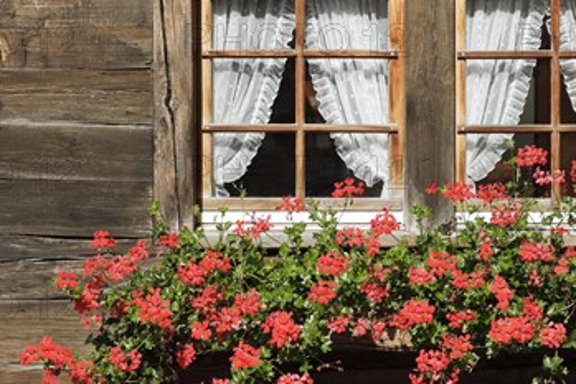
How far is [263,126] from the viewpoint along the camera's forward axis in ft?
14.0

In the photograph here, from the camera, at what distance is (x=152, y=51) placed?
4.12 metres

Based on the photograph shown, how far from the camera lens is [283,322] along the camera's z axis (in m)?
3.72

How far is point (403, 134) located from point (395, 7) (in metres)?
0.50

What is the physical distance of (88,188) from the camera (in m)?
4.13

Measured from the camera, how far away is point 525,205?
3.97 metres

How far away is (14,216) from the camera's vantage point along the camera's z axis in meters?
4.13

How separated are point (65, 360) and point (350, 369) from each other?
1039mm

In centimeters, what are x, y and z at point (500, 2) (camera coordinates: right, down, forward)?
(84, -75, 427)

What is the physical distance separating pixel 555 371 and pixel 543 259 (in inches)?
15.8

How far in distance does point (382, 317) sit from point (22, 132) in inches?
59.0

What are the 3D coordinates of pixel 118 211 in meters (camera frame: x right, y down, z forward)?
(-0.63, 0.07, 4.13)

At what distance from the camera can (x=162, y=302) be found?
12.4 ft

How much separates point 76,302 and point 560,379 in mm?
1794

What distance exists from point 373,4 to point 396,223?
944 millimetres

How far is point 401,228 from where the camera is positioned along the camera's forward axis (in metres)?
4.18

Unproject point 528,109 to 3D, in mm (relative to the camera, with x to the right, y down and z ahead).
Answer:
(953, -327, 4288)

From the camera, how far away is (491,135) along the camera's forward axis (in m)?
4.25
